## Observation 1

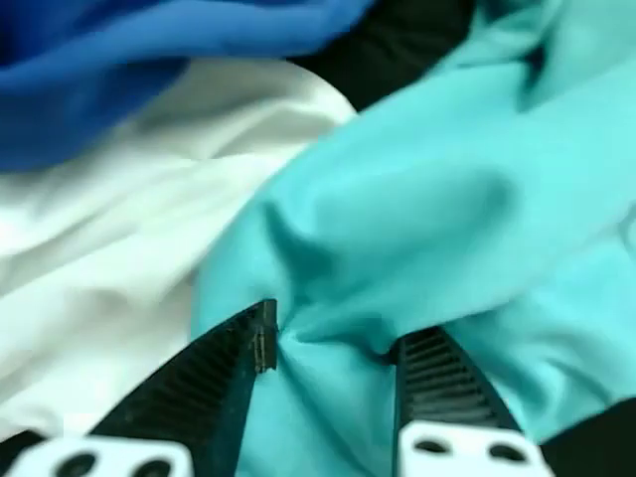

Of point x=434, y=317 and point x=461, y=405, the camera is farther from point x=434, y=317.
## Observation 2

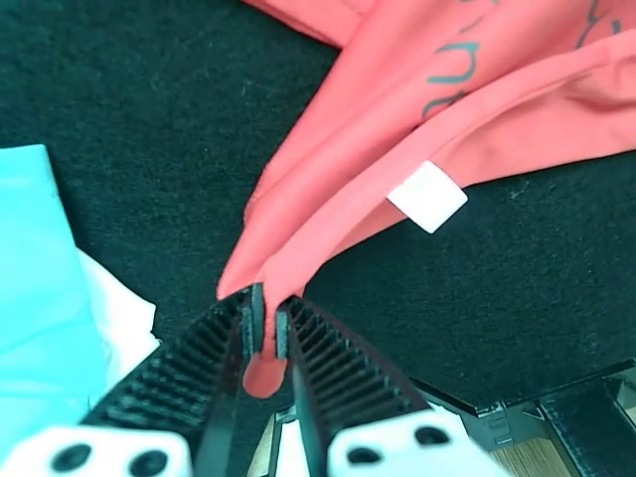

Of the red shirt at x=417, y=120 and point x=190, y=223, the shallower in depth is the red shirt at x=417, y=120.
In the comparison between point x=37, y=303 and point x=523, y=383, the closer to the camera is point x=37, y=303.
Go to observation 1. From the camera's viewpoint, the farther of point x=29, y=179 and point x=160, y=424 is point x=29, y=179.
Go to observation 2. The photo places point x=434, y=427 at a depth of 8.0 centimetres.
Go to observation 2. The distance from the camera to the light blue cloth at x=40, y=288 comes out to 15.9 centimetres.
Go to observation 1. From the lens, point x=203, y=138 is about 17.0 centimetres away.
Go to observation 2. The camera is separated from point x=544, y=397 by 22.7 centimetres.
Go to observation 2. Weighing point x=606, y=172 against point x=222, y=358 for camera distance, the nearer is point x=222, y=358.
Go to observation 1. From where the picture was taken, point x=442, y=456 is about 7.2 centimetres away.
